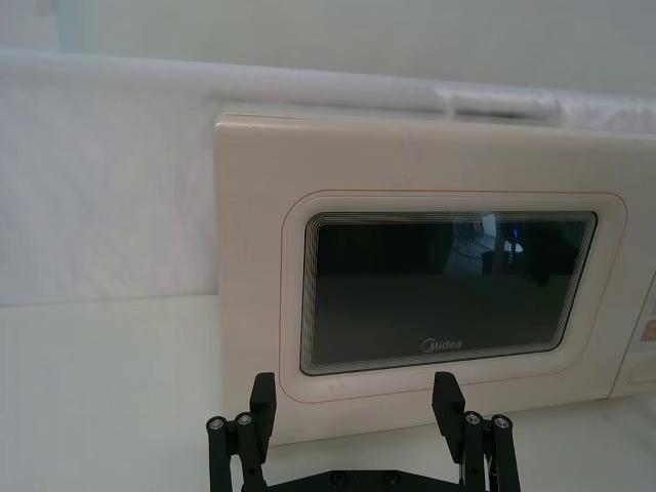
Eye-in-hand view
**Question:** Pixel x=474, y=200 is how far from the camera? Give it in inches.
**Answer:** 10.6 inches.

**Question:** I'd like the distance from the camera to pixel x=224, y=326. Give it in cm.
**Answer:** 26.1 centimeters.

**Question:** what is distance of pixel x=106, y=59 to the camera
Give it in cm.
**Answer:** 43.1 centimeters.

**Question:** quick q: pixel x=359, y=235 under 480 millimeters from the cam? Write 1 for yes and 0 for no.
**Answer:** 1

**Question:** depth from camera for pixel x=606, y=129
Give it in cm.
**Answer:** 63.6 centimeters.

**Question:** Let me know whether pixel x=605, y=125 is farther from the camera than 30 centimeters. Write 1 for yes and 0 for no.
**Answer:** 1

